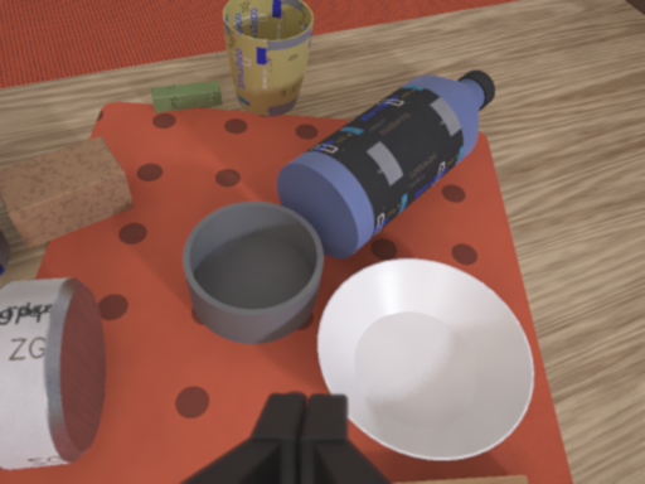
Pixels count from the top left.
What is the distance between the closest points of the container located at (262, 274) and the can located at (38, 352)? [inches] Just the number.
1.9
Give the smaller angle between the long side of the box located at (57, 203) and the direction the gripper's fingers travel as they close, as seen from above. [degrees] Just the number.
36
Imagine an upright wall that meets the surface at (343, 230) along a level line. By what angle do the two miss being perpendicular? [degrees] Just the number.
90
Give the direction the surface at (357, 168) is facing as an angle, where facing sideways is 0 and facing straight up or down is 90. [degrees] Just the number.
73
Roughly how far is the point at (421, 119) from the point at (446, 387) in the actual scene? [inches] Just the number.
6.6
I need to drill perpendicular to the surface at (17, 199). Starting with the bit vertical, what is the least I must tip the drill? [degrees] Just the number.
0
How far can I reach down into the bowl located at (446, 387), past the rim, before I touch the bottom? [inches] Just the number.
0.9
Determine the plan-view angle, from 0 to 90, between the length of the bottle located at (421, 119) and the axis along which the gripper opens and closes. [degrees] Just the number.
49
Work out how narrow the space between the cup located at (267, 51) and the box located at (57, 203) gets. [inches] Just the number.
4.4
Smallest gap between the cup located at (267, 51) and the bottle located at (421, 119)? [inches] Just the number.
2.6
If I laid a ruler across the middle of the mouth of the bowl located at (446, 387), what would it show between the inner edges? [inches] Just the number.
4.6
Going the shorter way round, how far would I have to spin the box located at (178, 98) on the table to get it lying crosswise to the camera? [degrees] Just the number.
16
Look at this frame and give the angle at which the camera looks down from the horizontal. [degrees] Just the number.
53
